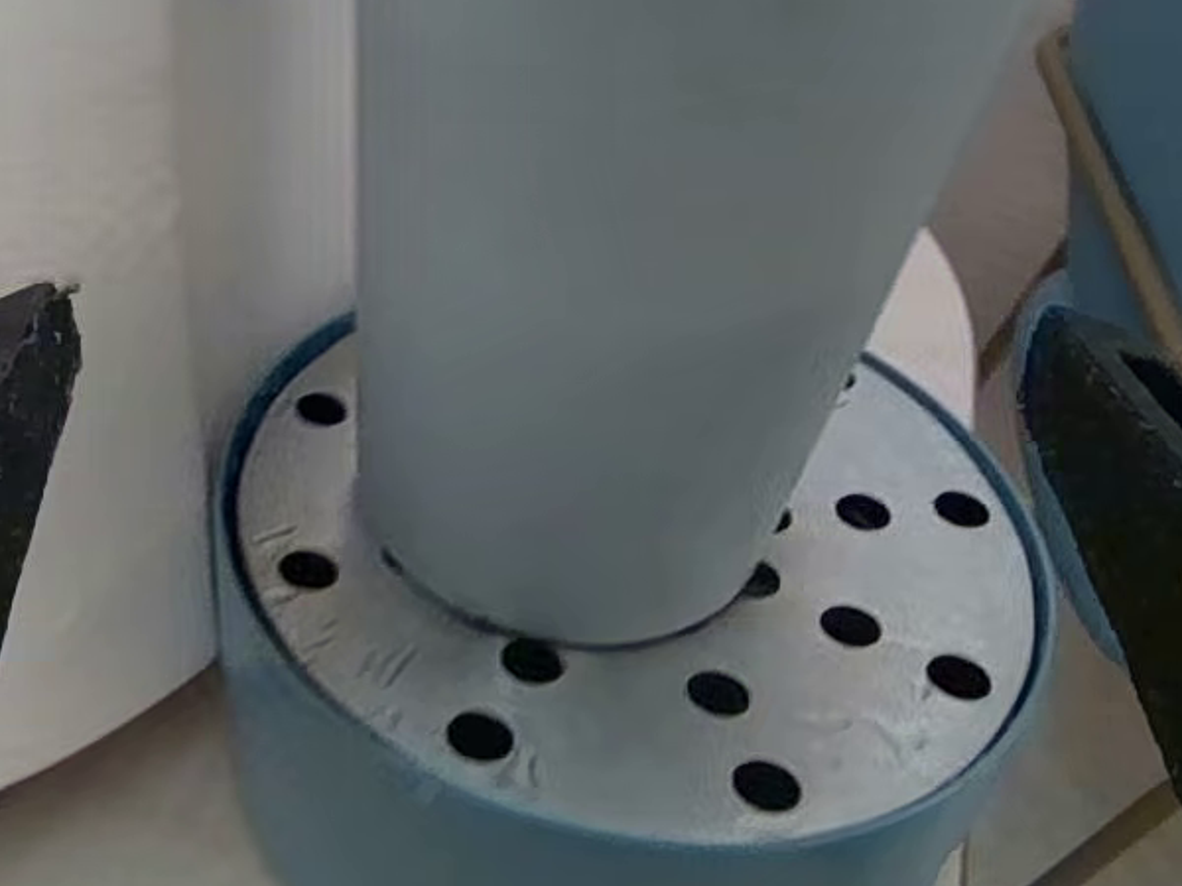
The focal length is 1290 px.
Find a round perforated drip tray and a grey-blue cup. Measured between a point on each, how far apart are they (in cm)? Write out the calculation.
Round perforated drip tray: at (631, 875), depth ≈ 15.1 cm
Grey-blue cup: at (668, 148), depth ≈ 12.2 cm
Gap in the image plane ≈ 8.0 cm
Depth gap = 15.1 − 12.2 = 2.9 cm
Distance = √(gap in the image plane² + depth gap²) = √(8.0² + 2.9²) = 8.5 cm
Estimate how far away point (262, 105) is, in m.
0.18
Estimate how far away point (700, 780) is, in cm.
15.4
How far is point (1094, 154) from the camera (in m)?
0.81
